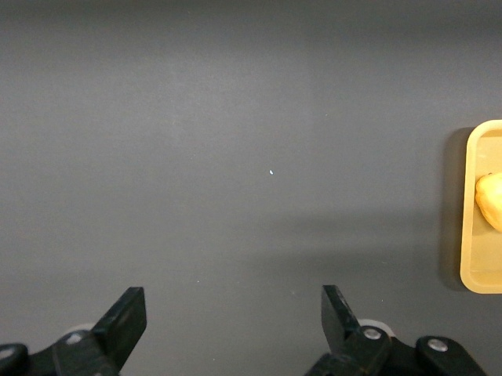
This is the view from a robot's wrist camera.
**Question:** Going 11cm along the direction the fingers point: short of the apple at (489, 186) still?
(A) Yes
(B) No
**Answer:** (A)

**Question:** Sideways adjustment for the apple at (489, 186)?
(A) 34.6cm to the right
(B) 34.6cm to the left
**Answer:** (A)

